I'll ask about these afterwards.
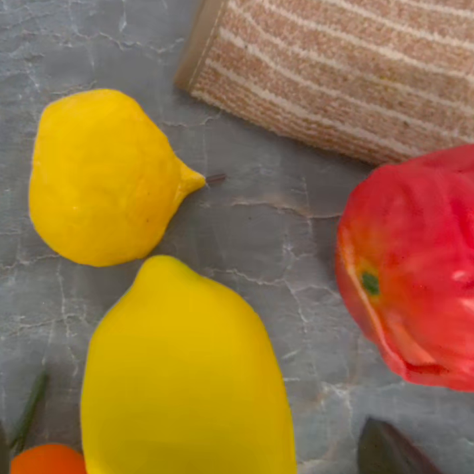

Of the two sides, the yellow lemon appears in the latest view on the left.
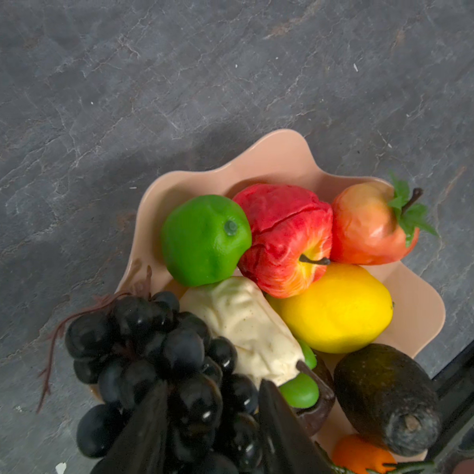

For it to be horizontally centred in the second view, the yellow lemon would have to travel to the left.
